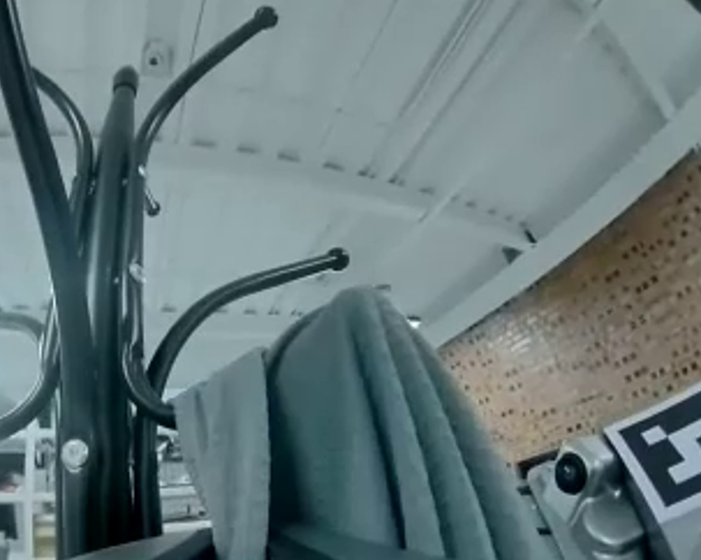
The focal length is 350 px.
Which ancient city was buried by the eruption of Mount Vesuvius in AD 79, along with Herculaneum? Pompeii was buried by that eruption.
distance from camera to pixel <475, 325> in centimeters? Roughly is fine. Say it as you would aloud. three hundred forty-five centimetres
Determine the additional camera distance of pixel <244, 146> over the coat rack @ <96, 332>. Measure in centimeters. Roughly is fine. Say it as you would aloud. one hundred fifty-eight centimetres
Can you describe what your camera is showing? I see a dark coat stand with curved hooks and a grey-green cloth hanging from it, under a pale beamed ceiling with a brown brick wall and part of a black-and-white marker to the right.
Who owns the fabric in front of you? I can't tell from the photo.
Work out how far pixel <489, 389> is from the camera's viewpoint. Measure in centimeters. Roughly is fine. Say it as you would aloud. three hundred twenty-one centimetres
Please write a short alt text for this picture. Grey-green cloth draped on a dark stand with curved hooks, seen from below.
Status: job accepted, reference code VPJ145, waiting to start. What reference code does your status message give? VPJ145
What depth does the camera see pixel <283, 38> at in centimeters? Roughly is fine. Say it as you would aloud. one hundred thirty-six centimetres
